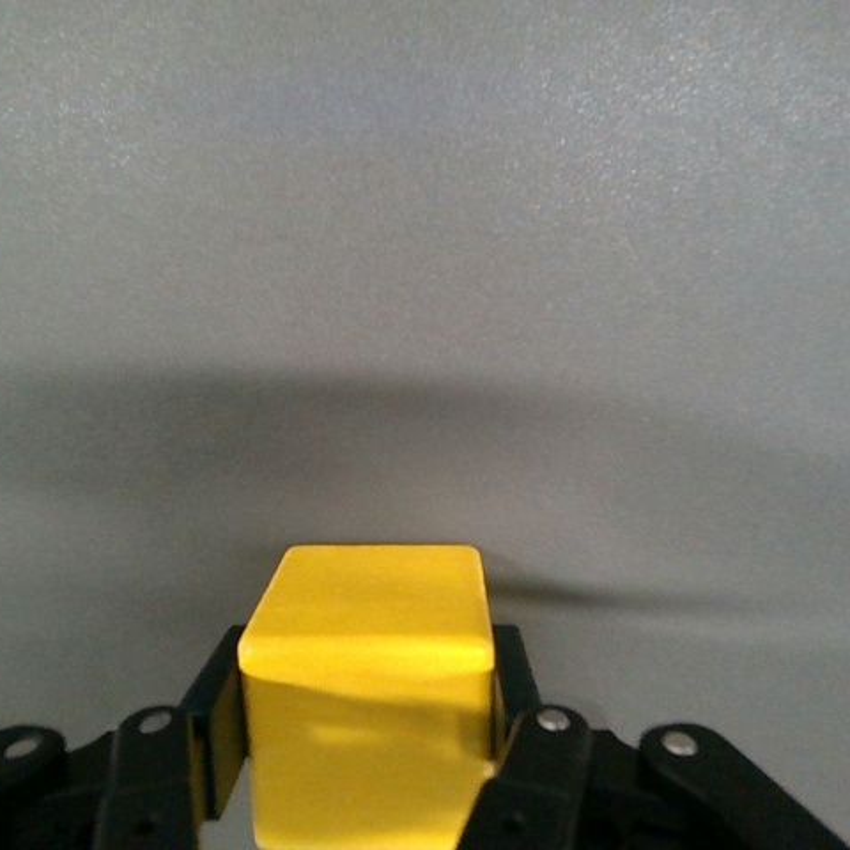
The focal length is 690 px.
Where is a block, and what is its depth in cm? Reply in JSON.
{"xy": [365, 682], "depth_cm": 13.0}
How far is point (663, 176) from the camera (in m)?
0.156
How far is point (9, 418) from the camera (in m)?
0.177
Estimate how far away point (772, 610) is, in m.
0.176
